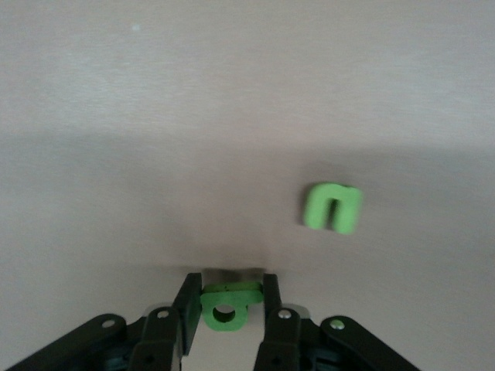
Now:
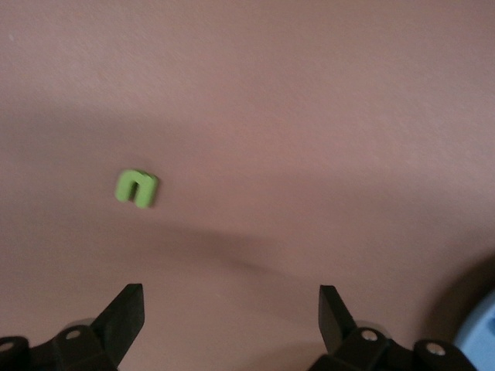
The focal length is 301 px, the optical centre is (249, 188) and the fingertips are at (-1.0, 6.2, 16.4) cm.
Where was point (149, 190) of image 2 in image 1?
[356, 206]
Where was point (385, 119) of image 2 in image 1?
out of view
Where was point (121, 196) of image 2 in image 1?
[314, 222]
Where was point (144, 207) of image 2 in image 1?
[350, 232]
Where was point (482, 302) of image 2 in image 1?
out of view
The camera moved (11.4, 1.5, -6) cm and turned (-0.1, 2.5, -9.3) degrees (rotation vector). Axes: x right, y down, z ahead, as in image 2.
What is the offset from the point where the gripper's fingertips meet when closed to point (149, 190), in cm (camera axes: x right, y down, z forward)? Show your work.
Match in image 1: (356, 206)
Lens distortion: small
Without the rotation = (356, 206) rotated by (0.1, -2.5, 9.3) degrees = (337, 221)
Parallax in x = 337 - 149 = 188 px
Pixels from centre = 337 - 249 = 88 px
Depth = (focal length · move right - pixels from centre · move ahead) / parallax = (301 · 11.4 - 88 · (-6)) / 188 = (3431.4 - (-528)) / 188 = 3959.4 / 188 = 21.1 cm
Right of the camera = (x - centre x) · depth / focal length = (149 - 249) · 21.1 / 301 = -7.0 cm
Down from the camera = (y - centre y) · depth / focal length = (190 - 188) · 21.1 / 301 = 0.1 cm
From the fingertips = (right, down, depth) - fingertips = (-7.0, 0.1, 21.1) - (-1.0, 6.2, 16.4) = (-6.0, -6.1, 4.7) cm
Would closing now pinch that exact spot? no
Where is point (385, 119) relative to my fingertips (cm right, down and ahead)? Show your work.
Match in image 1: out of view, so can't triangulate
Depth by eye ≈ 19.9 cm
Right of the camera = (x - centre x) · depth / focal length = (385 - 249) · 19.9 / 301 = 9.0 cm
Down from the camera = (y - centre y) · depth / focal length = (119 - 188) · 19.9 / 301 = -4.6 cm
From the fingertips = (right, down, depth) - fingertips = (9.0, -4.6, 19.9) - (-1.0, 6.2, 16.4) = (10.0, -10.8, 3.5) cm
Would closing now pinch that exact spot? no
